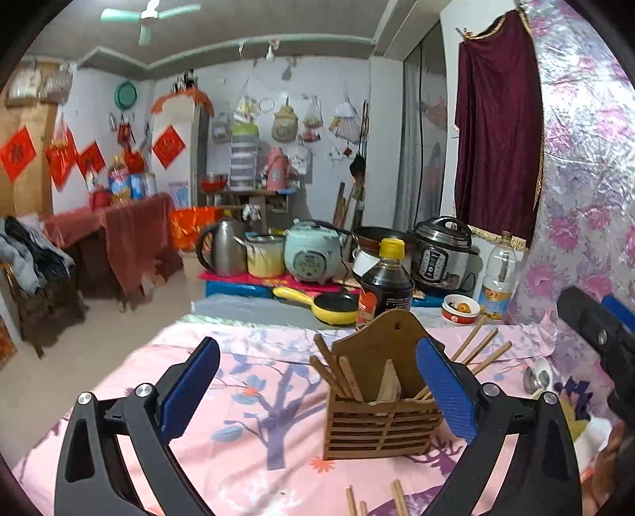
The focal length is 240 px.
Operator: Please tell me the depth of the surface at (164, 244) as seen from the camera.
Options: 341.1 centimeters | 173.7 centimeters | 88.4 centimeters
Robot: 173.7 centimeters
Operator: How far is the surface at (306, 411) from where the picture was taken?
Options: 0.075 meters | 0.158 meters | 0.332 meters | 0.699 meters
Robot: 0.332 meters
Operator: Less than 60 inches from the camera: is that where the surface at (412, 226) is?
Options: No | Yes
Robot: No
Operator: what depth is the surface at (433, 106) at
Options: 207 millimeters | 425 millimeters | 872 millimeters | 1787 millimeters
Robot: 1787 millimeters
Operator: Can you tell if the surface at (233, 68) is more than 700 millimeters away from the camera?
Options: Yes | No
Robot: Yes
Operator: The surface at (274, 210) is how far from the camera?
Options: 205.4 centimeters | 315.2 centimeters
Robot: 205.4 centimeters
